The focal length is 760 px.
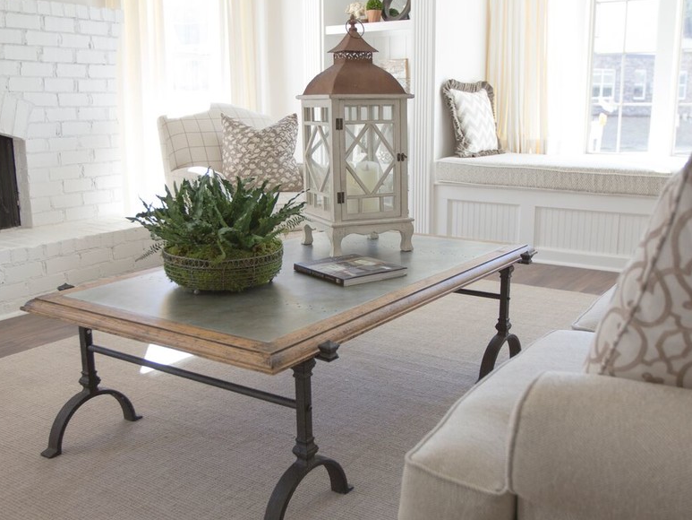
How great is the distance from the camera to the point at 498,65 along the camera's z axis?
4939mm

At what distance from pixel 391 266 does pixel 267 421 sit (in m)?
0.61

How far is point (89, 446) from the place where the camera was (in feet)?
7.04

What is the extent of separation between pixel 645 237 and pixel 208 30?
440 cm

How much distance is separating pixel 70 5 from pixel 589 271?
10.2 feet

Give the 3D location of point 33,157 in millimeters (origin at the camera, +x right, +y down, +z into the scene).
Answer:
(-1589, -521, 3846)

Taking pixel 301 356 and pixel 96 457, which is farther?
pixel 96 457

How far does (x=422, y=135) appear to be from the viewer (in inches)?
183

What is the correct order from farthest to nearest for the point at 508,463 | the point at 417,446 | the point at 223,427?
the point at 223,427 > the point at 417,446 > the point at 508,463

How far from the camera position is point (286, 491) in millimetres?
1688

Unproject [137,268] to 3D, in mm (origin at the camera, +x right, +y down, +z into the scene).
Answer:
(-1120, 46, 4070)

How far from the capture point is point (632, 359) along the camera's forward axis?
1.05m

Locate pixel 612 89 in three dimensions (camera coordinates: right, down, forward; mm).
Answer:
(1669, -1068, 4786)

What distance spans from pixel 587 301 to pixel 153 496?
2.36m

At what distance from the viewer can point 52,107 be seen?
389cm

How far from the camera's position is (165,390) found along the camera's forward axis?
2546mm

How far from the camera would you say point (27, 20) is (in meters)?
3.71

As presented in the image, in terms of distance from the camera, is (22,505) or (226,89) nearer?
(22,505)

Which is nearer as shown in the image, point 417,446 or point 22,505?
point 417,446

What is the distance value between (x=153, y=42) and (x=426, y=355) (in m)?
2.79

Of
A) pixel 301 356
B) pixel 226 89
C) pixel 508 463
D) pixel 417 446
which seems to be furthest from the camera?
pixel 226 89

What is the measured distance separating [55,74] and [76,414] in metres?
2.20

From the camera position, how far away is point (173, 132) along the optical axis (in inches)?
162
